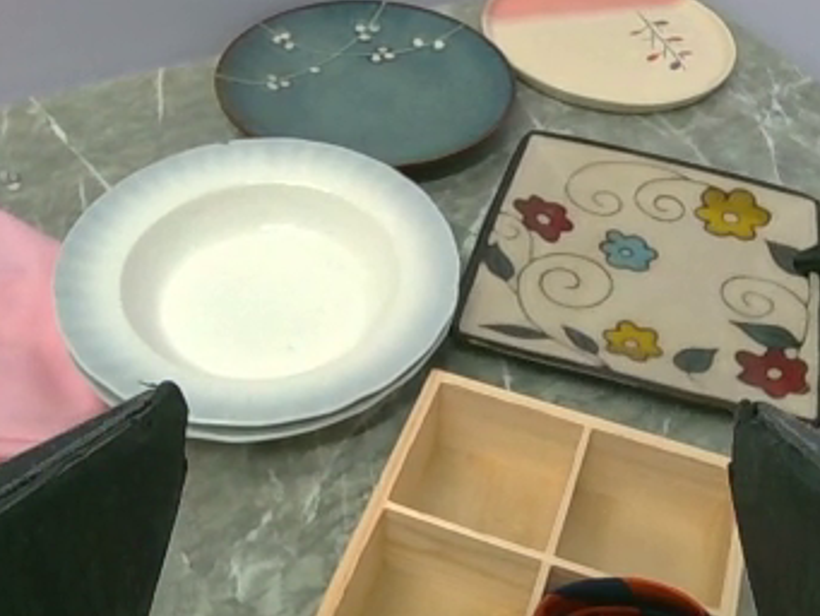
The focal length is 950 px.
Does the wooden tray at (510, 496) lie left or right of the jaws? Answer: Right
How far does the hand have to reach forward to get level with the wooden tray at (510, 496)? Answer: About 14.4 cm
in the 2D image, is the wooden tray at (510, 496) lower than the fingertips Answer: Yes
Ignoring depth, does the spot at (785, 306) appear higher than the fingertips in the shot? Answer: Yes
